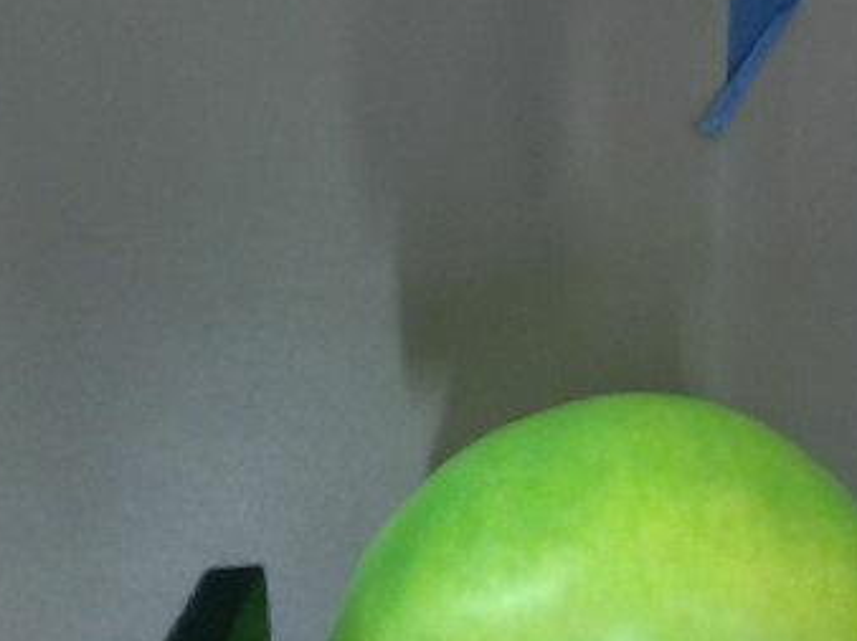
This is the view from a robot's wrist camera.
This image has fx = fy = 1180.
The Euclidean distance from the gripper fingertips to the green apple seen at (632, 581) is 2.8 cm.
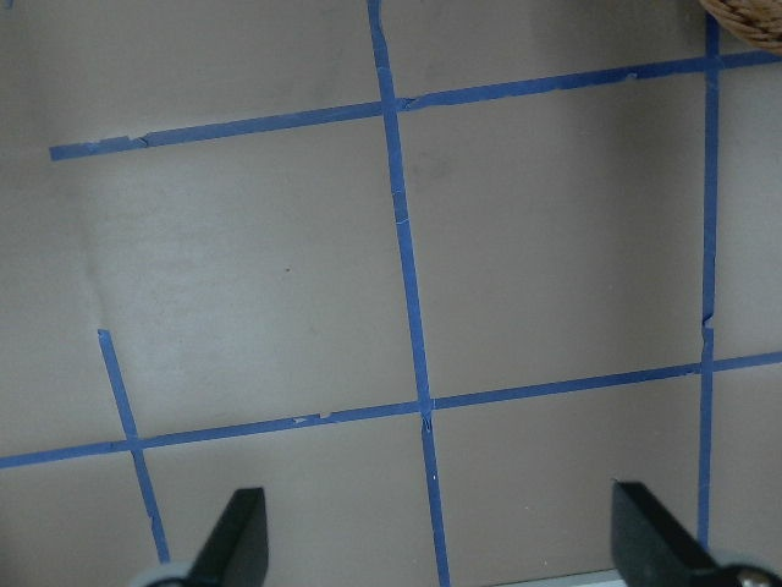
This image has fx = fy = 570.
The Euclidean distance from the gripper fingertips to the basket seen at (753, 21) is 34.6 cm.
